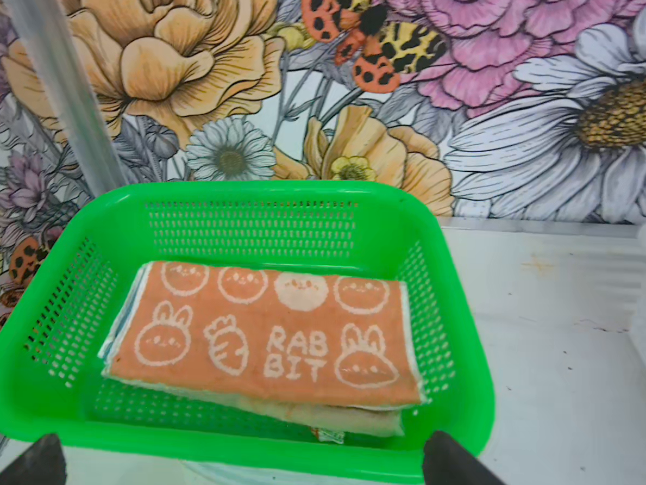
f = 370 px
**Question:** Estimate how far from the lens the spot at pixel (301,366) is.
**Answer:** approximately 311 mm

**Question:** Which is nearer to the camera, would you say: the towels @ (268,340) or the green basket @ (245,191)?
**Answer:** the towels

**Question:** Please identify which of the spot at pixel (371,33) and the spot at pixel (362,384) is nearest the camera.
**Answer:** the spot at pixel (362,384)

**Question:** How far back from the lens is the spot at pixel (76,297)?
**Answer:** approximately 330 mm

**Question:** So how far away from us is the spot at pixel (262,117) in this picture?
**Answer:** approximately 459 mm

